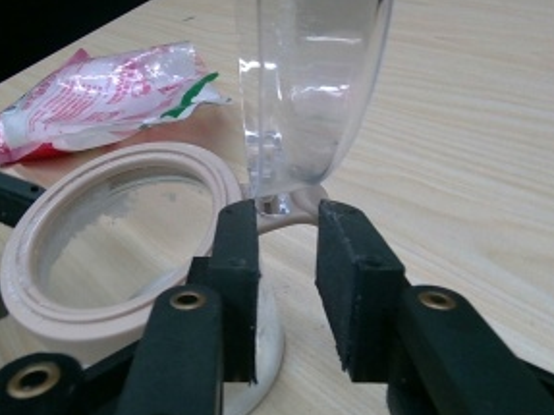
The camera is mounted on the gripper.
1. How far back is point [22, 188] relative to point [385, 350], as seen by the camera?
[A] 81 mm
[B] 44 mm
A
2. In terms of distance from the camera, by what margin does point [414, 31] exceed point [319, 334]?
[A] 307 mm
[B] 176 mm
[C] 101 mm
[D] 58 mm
B
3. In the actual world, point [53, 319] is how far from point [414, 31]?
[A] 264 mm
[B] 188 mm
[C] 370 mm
C
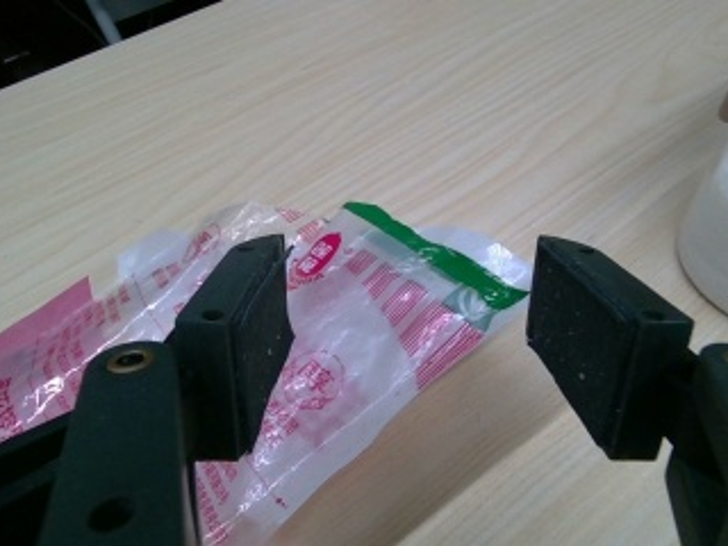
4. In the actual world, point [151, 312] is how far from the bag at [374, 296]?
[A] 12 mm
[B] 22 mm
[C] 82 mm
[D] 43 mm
C
